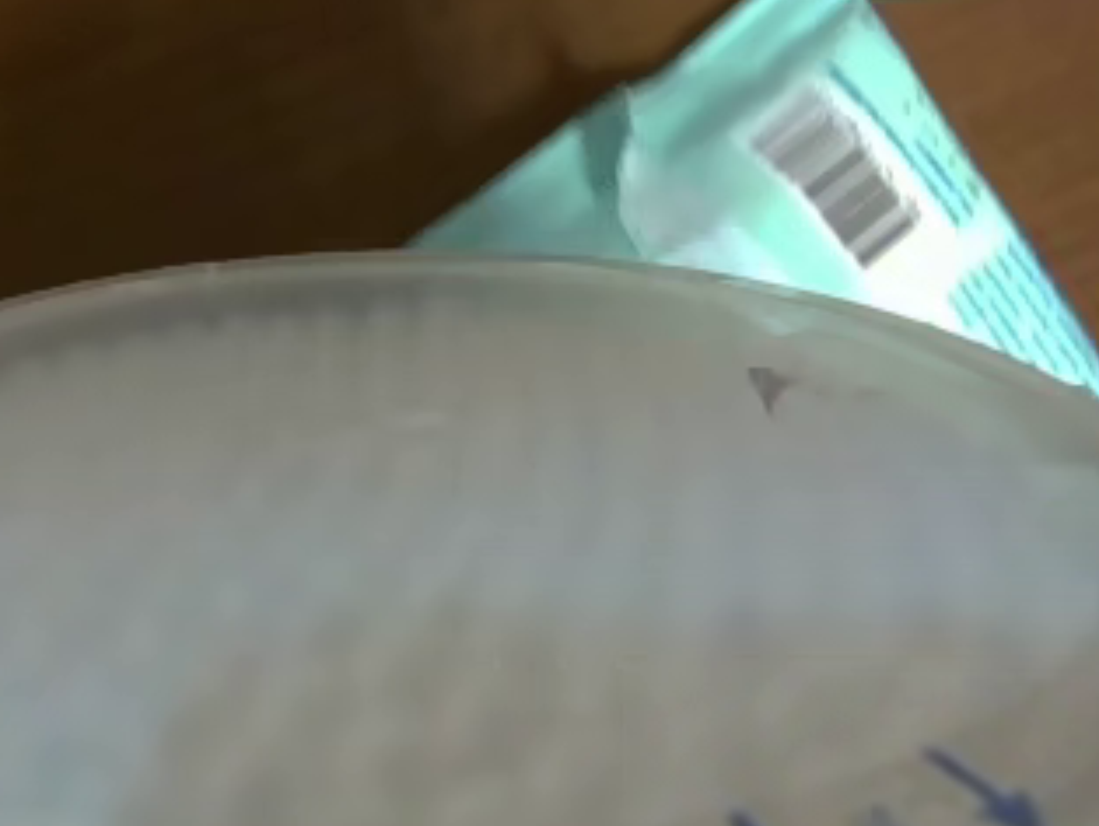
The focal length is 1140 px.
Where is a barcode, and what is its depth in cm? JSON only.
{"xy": [817, 148], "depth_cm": 15.4}
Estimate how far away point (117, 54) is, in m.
0.159
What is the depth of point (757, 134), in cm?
15.4
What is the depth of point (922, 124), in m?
0.156
